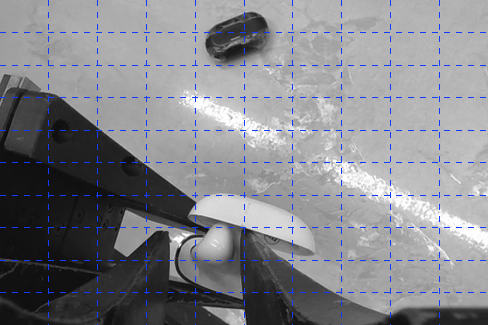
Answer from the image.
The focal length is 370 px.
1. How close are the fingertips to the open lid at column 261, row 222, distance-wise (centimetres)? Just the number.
2.6
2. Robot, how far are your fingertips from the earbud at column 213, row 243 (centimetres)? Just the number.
1.1
